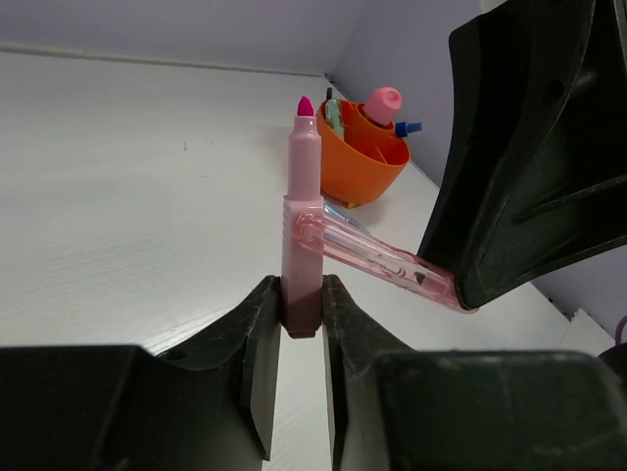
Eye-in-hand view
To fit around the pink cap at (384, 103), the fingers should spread 0.039 meters.
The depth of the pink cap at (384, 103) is 0.489 meters.
